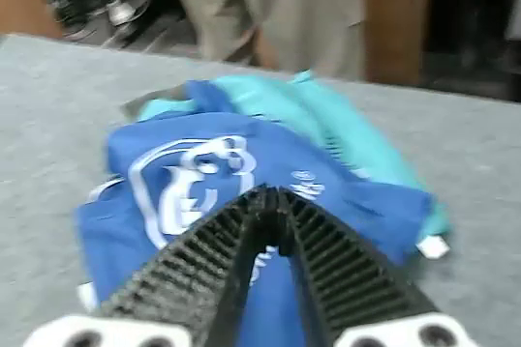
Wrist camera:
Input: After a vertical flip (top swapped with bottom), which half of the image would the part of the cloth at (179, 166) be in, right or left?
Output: left
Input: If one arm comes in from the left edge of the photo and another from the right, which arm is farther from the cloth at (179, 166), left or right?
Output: right
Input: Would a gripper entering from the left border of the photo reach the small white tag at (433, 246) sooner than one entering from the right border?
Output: no
